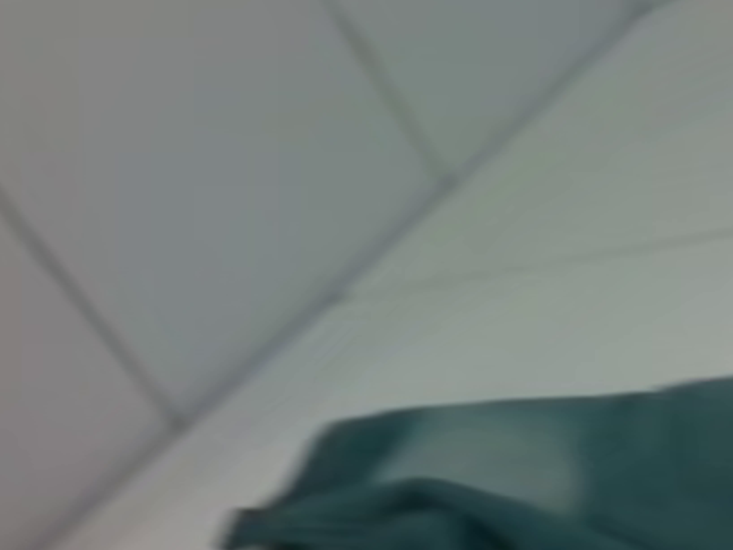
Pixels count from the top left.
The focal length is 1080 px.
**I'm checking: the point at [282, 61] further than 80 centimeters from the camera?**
yes

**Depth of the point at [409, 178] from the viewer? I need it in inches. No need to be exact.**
around 45 inches

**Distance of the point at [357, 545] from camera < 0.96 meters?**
yes

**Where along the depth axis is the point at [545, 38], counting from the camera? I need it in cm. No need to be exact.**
around 125 centimeters

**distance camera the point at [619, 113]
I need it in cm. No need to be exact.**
around 105 centimeters

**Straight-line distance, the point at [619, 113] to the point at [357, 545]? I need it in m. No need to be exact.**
around 0.62 meters

